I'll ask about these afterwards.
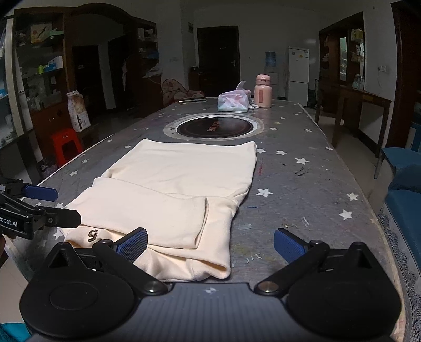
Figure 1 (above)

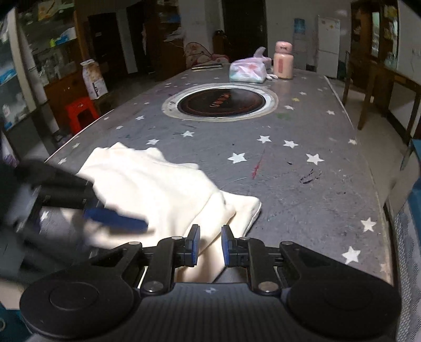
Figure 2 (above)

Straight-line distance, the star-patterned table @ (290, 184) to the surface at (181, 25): 4.47 m.
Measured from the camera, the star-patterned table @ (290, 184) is 0.24 m away.
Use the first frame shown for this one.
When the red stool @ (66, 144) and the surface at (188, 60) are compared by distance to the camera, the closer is the red stool @ (66, 144).
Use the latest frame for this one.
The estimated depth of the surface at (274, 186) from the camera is 0.24 m.
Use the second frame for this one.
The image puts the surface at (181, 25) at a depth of 3.14 m.
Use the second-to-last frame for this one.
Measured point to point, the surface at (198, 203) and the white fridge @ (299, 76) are 4.53 m apart.
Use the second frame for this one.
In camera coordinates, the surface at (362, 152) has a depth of 0.28 m.
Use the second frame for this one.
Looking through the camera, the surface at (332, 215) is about 0.20 m away.
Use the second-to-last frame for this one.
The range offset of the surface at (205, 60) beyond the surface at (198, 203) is 3.95 m.
